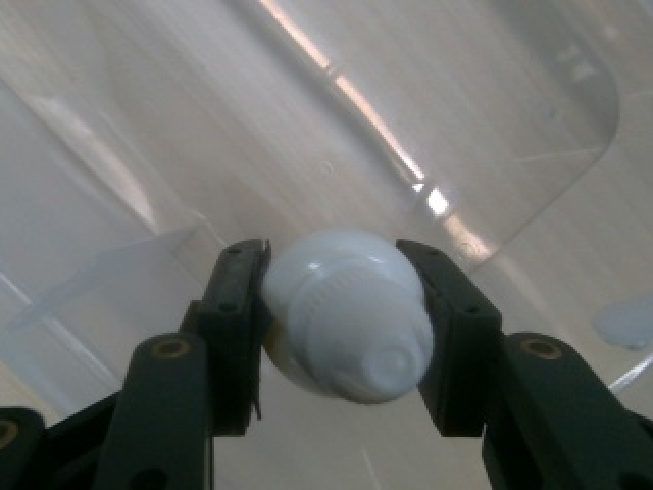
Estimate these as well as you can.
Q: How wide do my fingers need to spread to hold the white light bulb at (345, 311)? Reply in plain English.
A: The white light bulb at (345, 311): about 1.0 inches.
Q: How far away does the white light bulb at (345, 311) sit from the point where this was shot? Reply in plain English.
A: Roughly 2.9 inches.
